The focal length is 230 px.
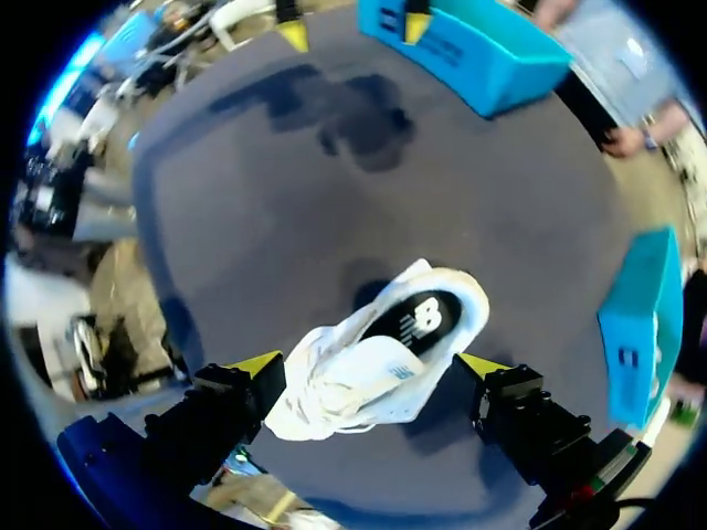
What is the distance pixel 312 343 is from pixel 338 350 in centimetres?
6.8

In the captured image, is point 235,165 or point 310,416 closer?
point 310,416

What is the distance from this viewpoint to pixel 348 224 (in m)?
0.284

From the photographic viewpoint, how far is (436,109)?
0.294 metres

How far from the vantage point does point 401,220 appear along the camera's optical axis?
28.4cm

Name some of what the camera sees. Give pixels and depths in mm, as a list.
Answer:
- shoe [365, 381]: 182 mm
- dark insole [418, 324]: 232 mm

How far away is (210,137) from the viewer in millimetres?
300

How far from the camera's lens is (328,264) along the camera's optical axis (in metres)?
0.281

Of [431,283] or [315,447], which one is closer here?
[431,283]

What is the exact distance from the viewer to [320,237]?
28.3cm

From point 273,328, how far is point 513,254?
0.339 meters

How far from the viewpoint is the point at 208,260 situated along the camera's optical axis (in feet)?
0.933

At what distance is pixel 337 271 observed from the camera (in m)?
0.281

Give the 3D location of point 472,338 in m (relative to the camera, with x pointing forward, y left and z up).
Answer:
(0.179, -0.088, -0.057)

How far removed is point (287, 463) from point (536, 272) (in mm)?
487

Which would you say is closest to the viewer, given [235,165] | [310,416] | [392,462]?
[310,416]

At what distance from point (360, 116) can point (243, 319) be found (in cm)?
33.8

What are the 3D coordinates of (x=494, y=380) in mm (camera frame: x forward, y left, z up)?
(70, -46, -40)
